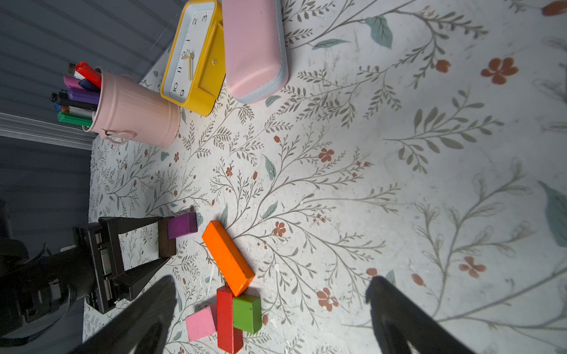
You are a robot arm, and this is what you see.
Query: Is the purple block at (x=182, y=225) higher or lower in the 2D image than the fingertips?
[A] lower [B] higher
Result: B
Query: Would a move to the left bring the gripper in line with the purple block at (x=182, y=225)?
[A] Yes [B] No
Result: A
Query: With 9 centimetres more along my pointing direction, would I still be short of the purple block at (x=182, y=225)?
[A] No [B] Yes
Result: B
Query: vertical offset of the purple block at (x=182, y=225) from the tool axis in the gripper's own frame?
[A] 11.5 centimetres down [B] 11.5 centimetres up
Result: A
